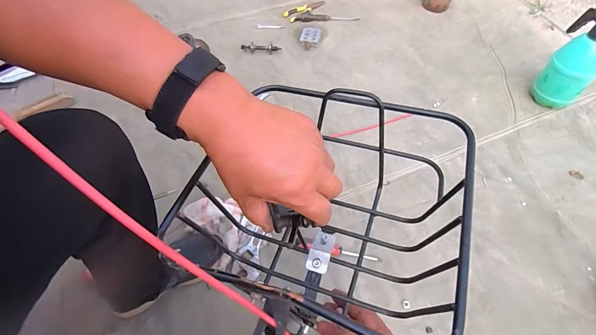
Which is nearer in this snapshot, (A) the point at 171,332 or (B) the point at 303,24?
(A) the point at 171,332

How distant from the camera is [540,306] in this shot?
0.704m

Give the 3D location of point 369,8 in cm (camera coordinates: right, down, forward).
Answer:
(28.6, -64.2, 128.3)

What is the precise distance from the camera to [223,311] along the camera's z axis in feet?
2.357

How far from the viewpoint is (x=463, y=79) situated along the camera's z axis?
105.7cm

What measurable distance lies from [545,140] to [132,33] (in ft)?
3.588

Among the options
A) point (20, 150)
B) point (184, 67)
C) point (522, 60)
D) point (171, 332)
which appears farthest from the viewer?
point (522, 60)

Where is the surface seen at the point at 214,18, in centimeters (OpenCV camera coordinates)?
(-33.7, -60.7, 129.4)

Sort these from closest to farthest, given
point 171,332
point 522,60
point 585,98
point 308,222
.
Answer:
point 308,222, point 171,332, point 585,98, point 522,60

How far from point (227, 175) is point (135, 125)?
83.2cm

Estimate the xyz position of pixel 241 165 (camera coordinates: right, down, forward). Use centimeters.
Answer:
(-4.7, -0.1, 26.5)

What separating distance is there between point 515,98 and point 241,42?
0.944 meters

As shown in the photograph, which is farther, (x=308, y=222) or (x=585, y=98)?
(x=585, y=98)

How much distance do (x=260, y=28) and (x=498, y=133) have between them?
2.972ft

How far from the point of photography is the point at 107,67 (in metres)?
0.230

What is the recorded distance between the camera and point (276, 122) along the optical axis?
27.1cm

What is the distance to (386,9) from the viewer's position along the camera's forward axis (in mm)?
1287

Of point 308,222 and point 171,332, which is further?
point 171,332

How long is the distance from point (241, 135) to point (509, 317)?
755 millimetres

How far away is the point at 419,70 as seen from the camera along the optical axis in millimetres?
1088

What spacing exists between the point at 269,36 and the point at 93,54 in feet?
3.458

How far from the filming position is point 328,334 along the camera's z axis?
1.264 ft

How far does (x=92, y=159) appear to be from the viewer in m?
0.418
